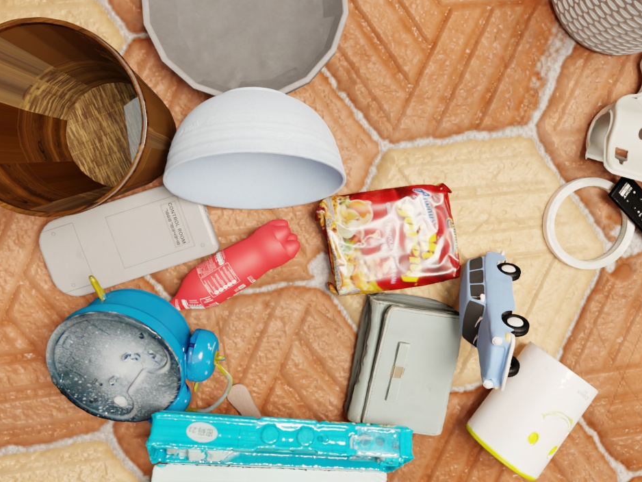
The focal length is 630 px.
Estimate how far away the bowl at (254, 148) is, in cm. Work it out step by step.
Opposite edges: (163, 174), (345, 173)
True size across the line of sight ~ 15.6 cm
Size in the image = sqrt((345 - 163)**2 + (174 - 173)**2) = 182 px
Depth = focal length * true size / size in the image = 630 * 15.6 / 182 = 54.0 cm
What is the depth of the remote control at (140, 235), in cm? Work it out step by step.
Opposite edges: (46, 264), (208, 213)
True size across the line of sight ~ 15.8 cm
Size in the image = sqrt((208 - 46)**2 + (264 - 213)**2) = 170 px
Depth = focal length * true size / size in the image = 630 * 15.8 / 170 = 58.6 cm
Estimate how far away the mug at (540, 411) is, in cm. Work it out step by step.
Opposite edges: (566, 366), (496, 459)
True size across the line of sight ~ 11.3 cm
Size in the image = sqrt((566 - 496)**2 + (459 - 366)**2) = 116 px
Depth = focal length * true size / size in the image = 630 * 11.3 / 116 = 61.4 cm
